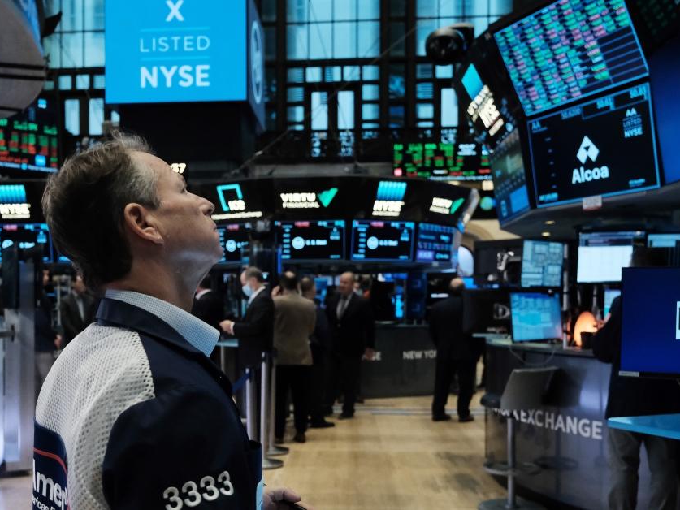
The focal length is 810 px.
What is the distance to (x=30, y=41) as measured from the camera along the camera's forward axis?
576 cm

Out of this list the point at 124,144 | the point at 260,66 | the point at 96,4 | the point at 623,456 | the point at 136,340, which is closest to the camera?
the point at 136,340

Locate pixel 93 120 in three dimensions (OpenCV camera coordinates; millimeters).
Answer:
(-6523, -3554, 21117)

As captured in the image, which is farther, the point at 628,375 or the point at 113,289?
the point at 628,375

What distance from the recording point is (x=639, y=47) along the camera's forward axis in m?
4.77

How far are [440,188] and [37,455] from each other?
11.5 metres

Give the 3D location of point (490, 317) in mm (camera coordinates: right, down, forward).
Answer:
(1263, 524, 6927)

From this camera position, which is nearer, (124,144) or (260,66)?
(124,144)

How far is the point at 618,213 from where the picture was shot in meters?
6.17

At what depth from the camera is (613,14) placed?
4.69 m

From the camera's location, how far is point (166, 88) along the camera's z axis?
7146mm

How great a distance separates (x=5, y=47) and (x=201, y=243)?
546 centimetres

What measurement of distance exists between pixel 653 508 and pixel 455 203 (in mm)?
8873

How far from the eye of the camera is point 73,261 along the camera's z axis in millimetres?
1193

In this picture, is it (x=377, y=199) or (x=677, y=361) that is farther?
(x=377, y=199)

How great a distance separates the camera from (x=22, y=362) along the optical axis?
5.94m

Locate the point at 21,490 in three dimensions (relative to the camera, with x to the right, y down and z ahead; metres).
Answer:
(-2.16, 1.59, 5.39)

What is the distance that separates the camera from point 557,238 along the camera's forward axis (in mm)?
8603

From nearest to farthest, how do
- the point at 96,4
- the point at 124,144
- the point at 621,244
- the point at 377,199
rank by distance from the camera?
the point at 124,144, the point at 621,244, the point at 377,199, the point at 96,4

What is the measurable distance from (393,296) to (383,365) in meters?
2.63

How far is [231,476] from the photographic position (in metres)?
0.87

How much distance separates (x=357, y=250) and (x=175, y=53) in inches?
207

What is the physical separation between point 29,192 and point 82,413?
1248 centimetres
